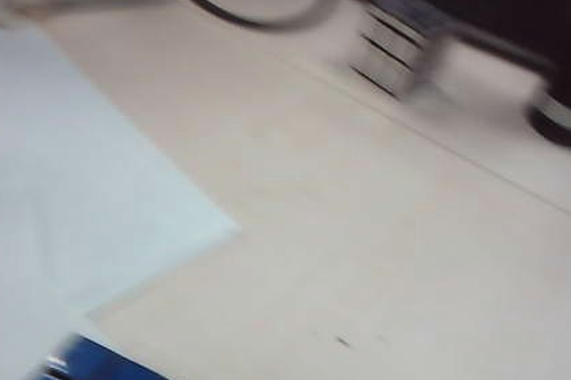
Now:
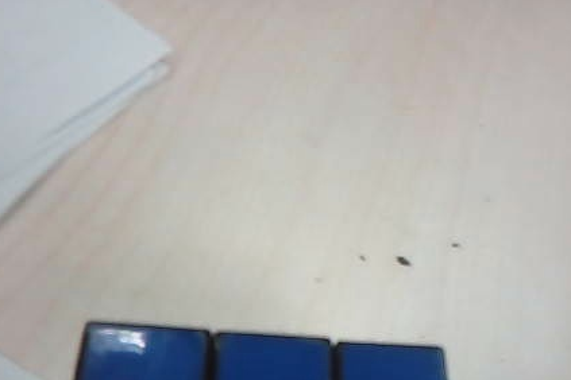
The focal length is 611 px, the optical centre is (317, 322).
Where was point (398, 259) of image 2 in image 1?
[341, 340]
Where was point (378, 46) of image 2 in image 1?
[365, 232]
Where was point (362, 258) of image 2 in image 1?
[314, 334]
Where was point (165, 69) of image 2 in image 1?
[232, 236]
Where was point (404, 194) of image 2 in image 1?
[353, 307]
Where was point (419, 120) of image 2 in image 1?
[378, 271]
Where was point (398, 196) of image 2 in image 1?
[349, 308]
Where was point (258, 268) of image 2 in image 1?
[250, 330]
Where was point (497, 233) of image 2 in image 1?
[412, 336]
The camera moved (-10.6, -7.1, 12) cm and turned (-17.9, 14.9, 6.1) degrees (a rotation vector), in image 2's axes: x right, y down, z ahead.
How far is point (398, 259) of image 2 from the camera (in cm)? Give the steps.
In image 1: (341, 340)
Lens distortion: small
With the camera's turn undone = (341, 340) rotated by (17.9, -14.9, -6.1) degrees = (168, 148)
Shift in x = 168 − 398 = -230 px
Pixels from centre = 168 − 317 = -149 px
Depth = (focal length × move right − pixels from centre × move ahead) ÷ shift = (611 × (-10.6) − (-149) × 12) ÷ (-230) = (-6476.6 − (-1788)) ÷ (-230) = -4688.6 ÷ (-230) = 20.4 cm
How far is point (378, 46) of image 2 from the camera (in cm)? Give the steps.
In image 1: (365, 232)
Lens distortion: small
With the camera's turn undone = (365, 232) rotated by (17.9, -14.9, -6.1) degrees = (178, 20)
Shift in x = 178 − 378 = -200 px
Pixels from centre = 178 − 317 = -139 px
Depth = (focal length × move right − pixels from centre × move ahead) ÷ shift = (611 × (-10.6) − (-139) × 12) ÷ (-200) = (-6476.6 − (-1668)) ÷ (-200) = -4808.6 ÷ (-200) = 24.0 cm
